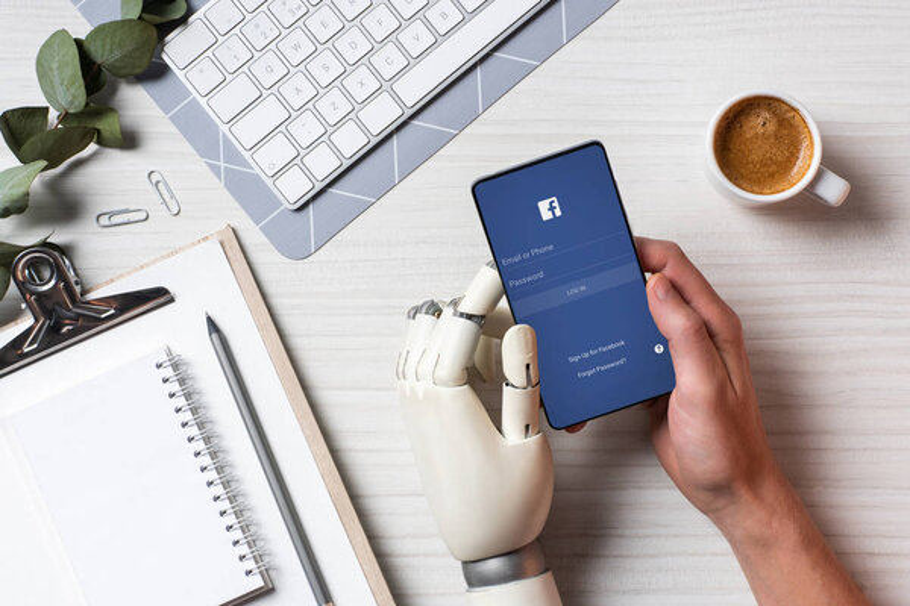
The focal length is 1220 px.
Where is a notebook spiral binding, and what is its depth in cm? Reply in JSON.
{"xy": [213, 465], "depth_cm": 64.5}
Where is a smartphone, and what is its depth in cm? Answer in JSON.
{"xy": [577, 284], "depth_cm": 61.5}
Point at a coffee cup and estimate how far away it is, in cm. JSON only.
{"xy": [769, 152], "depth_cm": 63.7}
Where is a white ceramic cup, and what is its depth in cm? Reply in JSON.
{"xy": [809, 181], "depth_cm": 62.3}
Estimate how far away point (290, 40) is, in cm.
65.5
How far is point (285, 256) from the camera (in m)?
0.662
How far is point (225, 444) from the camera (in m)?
0.649
